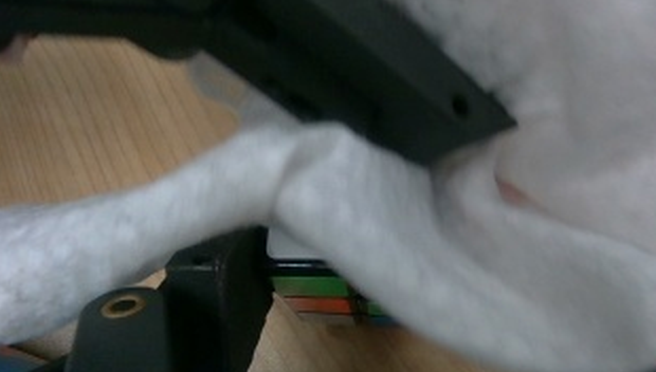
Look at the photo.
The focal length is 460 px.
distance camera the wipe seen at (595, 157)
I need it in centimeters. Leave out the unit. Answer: 6.6
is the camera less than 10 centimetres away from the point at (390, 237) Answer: Yep
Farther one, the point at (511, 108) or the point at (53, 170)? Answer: point at (53, 170)
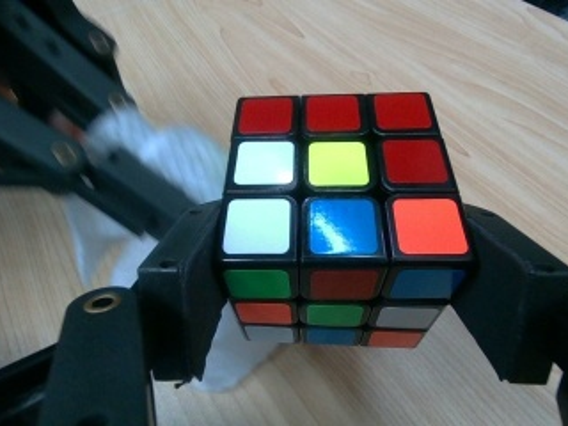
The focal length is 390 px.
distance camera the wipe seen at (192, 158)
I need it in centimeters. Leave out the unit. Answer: 11.3
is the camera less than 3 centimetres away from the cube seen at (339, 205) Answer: Nope
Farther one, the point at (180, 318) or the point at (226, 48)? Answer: point at (226, 48)
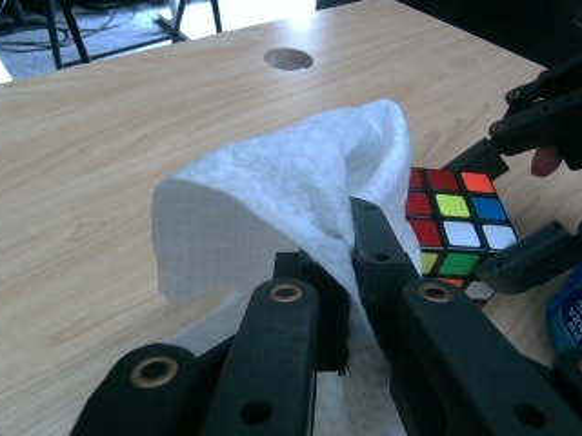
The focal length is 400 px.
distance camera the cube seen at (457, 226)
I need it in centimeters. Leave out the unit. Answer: 17.8
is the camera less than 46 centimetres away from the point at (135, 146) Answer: Yep
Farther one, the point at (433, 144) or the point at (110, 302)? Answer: point at (433, 144)
